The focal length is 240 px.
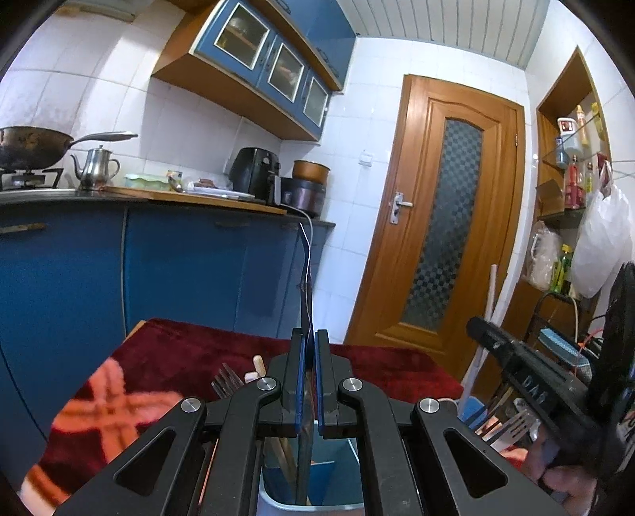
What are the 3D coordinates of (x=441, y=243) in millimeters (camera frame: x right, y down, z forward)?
(723, -158, 1238)

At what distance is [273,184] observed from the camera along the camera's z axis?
1.093 meters

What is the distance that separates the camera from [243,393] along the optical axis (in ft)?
0.241

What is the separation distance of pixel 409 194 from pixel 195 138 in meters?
1.167

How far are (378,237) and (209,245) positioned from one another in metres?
0.965

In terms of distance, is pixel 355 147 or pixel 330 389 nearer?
pixel 330 389

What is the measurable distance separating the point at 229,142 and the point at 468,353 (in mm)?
1888

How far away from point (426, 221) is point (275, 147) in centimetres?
111.4

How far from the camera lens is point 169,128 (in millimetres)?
828

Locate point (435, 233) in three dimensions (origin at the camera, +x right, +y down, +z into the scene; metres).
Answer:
(0.687, -0.215, 1.240)

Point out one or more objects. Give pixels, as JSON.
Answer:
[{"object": "pale blue plastic bin", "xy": [318, 504]}]

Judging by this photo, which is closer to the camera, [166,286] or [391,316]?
[166,286]

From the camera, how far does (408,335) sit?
1.357 m

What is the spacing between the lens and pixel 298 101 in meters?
1.107

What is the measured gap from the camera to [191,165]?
102.3cm

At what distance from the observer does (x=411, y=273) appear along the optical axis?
130.8 centimetres

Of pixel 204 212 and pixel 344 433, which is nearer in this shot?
pixel 344 433

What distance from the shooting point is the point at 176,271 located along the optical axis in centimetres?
60.8
